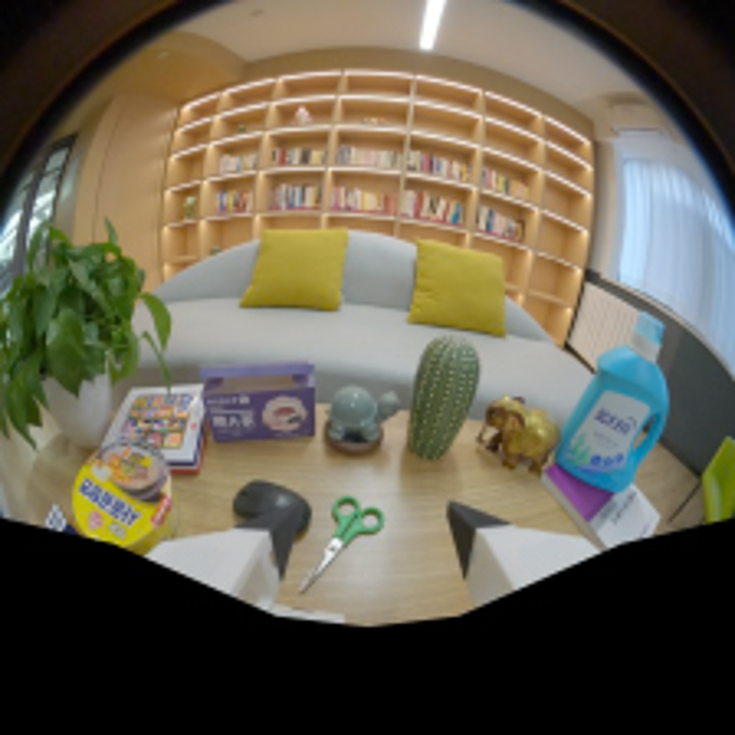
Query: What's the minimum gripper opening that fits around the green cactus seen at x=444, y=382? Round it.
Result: About 0.07 m.
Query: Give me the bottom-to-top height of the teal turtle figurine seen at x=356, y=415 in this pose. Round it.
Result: About 0.08 m.
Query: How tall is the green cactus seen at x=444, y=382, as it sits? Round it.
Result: About 0.17 m.
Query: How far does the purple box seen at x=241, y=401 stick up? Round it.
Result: About 0.11 m.
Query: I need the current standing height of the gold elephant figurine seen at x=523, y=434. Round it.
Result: About 0.10 m.
